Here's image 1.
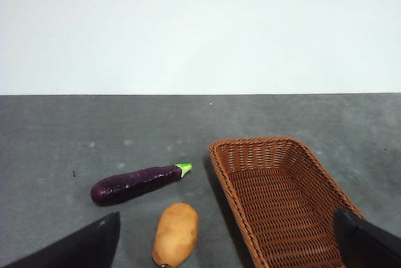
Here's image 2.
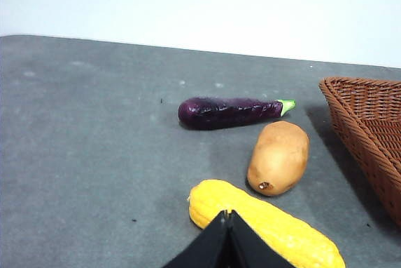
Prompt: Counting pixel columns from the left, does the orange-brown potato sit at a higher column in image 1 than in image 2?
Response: no

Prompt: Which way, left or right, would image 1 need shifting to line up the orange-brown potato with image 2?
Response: right

